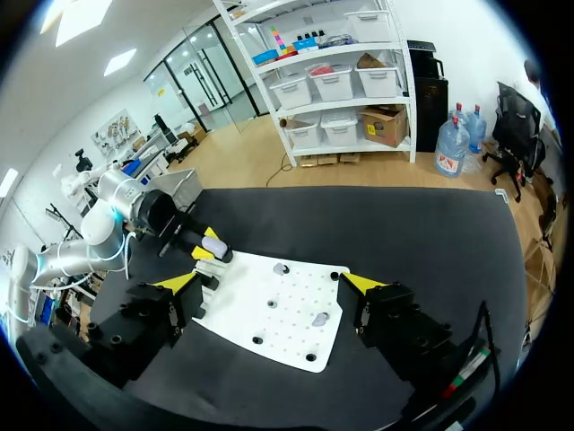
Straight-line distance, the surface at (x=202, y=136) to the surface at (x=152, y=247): 3.82 m.
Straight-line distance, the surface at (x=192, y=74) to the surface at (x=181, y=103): 0.79 m.
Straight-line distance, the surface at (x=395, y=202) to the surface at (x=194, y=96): 4.40 m.
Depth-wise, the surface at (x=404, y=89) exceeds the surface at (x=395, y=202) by 0.76 m.
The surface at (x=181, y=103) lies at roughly 3.47 m from the camera.
